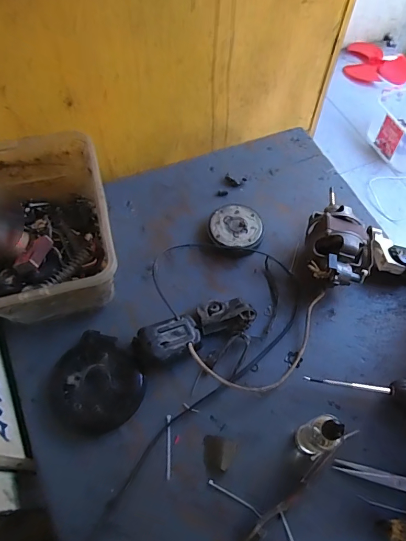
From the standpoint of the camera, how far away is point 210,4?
0.658 metres

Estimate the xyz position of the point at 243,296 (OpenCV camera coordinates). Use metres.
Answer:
(0.068, 0.044, 0.616)

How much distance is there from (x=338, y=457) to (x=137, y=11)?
2.345 feet

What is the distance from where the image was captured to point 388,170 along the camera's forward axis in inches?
63.79

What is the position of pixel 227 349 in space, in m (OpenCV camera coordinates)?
(0.037, 0.118, 0.559)

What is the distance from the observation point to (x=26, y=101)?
62.2 cm

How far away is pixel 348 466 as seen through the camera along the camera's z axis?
481 mm

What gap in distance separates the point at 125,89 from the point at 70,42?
0.416ft

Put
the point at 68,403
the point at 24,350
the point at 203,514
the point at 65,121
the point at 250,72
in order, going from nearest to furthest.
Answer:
the point at 203,514
the point at 68,403
the point at 24,350
the point at 65,121
the point at 250,72

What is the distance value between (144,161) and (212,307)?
0.445 m

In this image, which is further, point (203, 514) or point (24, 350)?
point (24, 350)

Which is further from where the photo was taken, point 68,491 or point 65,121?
point 65,121

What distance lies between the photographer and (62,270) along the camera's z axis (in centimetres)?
55.3

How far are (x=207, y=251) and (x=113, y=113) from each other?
32.2 centimetres

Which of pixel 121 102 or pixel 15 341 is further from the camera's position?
pixel 121 102

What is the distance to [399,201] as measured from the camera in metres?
1.561

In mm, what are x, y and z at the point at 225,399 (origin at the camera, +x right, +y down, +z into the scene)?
(33, 183, 530)

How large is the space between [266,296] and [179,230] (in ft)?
0.629

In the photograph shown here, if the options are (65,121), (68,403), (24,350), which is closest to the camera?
(68,403)

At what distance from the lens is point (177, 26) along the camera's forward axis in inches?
25.88

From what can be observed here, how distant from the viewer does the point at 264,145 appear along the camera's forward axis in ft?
2.579

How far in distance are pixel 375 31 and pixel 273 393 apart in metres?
2.342

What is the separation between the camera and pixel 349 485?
471 mm
